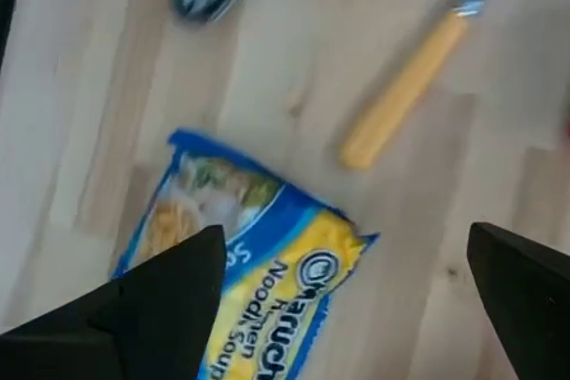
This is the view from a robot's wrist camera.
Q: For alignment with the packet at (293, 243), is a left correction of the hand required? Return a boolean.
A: True
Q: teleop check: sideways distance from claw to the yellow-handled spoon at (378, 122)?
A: 20 mm to the right
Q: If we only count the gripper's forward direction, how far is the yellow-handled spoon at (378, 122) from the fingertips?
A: 115 mm
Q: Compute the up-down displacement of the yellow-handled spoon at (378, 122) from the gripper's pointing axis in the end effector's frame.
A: 6 mm up
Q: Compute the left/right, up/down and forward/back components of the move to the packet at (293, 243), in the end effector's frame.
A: 23 mm to the left, then 43 mm down, then 77 mm forward
